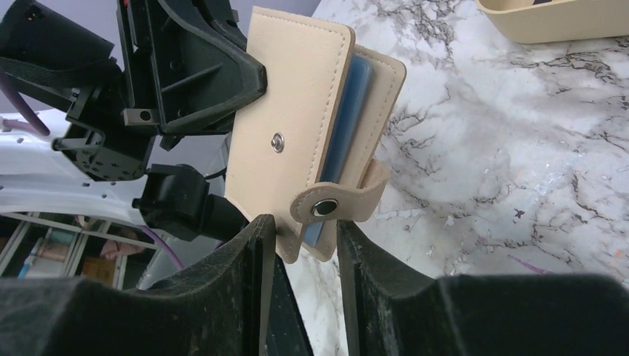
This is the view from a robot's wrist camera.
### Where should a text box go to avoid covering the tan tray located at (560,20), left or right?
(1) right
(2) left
2

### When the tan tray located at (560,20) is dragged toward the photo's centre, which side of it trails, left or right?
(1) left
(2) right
2

